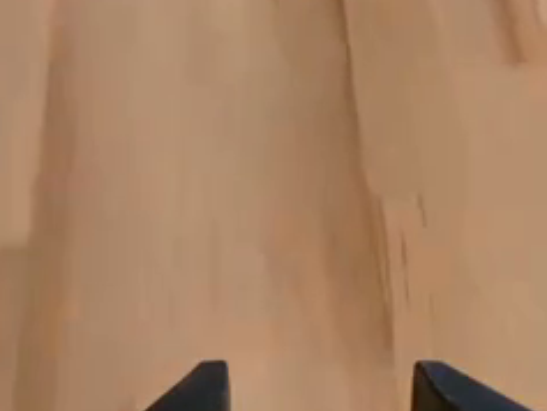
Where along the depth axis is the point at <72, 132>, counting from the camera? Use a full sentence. In this image, the depth of the point at <72, 132> is roughly 32.4 cm.
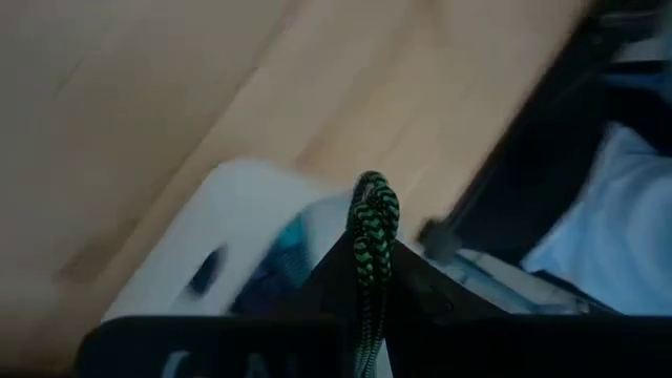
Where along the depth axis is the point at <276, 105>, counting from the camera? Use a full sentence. In this image, the depth of the point at <276, 105> is roughly 17.4 cm.
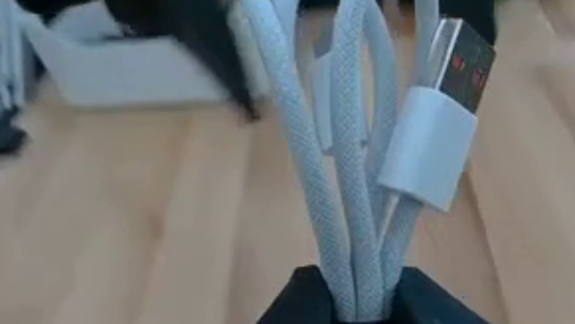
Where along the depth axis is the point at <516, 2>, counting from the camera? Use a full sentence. In this image, the depth of the point at <516, 2> is roughly 53.6 cm.
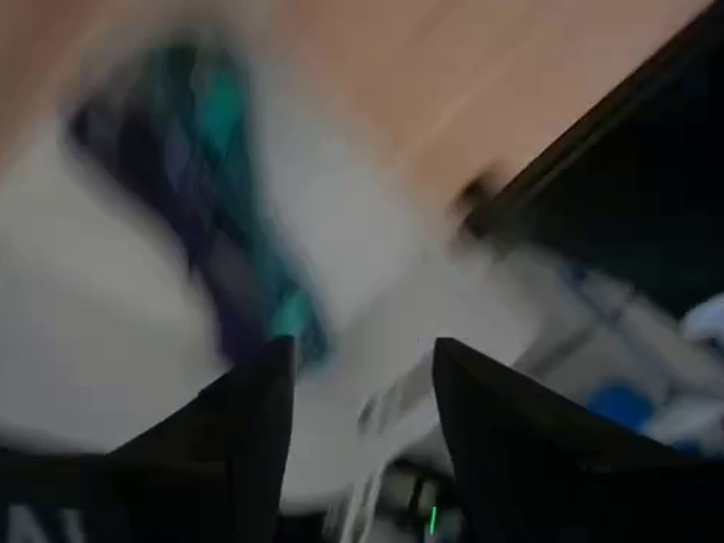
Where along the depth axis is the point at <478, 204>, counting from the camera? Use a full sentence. In this image, the depth of the point at <478, 204> is roughly 28.0 cm.
